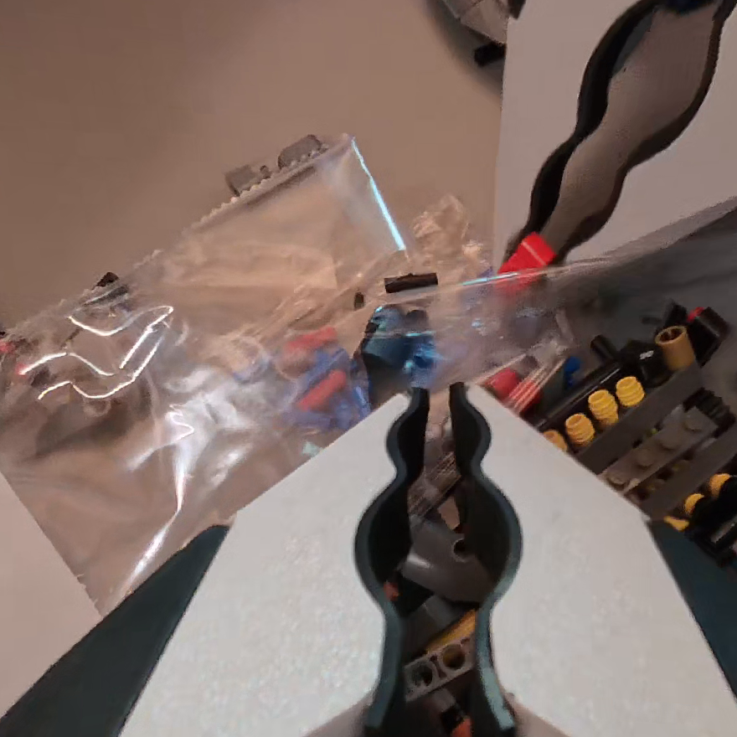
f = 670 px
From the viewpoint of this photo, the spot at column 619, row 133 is 22 cm away.
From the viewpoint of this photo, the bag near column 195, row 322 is 21 cm away.
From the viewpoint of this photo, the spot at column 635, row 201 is 15 cm away.
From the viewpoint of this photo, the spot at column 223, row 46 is 26 cm away.
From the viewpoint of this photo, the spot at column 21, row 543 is 16 cm away.
